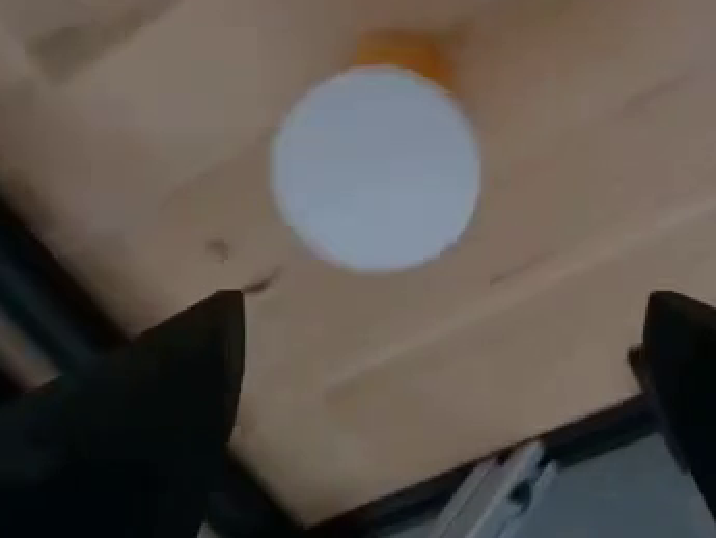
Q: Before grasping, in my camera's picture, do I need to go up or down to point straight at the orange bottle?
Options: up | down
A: up
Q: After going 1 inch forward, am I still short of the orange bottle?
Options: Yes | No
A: Yes
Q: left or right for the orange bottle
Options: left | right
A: left
